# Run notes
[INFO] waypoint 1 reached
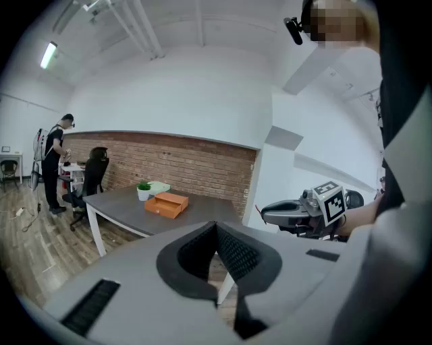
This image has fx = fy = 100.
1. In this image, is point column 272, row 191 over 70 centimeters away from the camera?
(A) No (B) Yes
B
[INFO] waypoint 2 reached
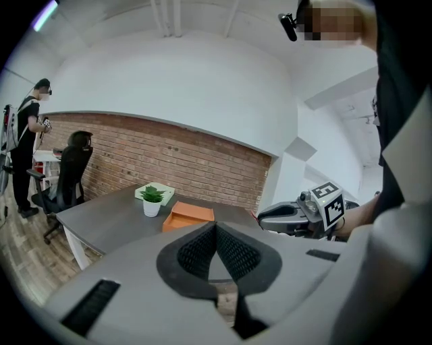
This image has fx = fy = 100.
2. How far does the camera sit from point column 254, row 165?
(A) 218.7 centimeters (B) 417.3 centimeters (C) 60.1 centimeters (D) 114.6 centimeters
D
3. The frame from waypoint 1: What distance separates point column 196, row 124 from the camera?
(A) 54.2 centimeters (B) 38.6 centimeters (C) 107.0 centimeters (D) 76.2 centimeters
C
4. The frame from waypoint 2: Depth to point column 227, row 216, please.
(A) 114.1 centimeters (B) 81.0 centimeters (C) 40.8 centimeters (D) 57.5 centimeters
B
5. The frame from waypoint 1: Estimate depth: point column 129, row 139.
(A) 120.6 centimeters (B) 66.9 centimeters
A
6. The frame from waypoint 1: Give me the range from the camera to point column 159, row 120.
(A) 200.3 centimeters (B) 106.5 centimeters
B
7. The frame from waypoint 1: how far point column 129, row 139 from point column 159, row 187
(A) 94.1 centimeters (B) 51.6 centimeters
A
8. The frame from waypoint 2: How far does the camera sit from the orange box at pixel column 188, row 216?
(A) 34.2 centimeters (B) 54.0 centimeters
B
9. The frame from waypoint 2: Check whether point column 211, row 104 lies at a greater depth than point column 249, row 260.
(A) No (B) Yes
B
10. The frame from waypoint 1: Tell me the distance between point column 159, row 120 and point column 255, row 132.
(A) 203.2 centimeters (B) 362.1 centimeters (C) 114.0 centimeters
C
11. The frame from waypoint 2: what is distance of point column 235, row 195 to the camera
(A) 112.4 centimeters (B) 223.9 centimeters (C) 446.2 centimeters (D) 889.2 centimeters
A
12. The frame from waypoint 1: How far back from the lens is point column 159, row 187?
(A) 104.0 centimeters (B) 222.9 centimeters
A
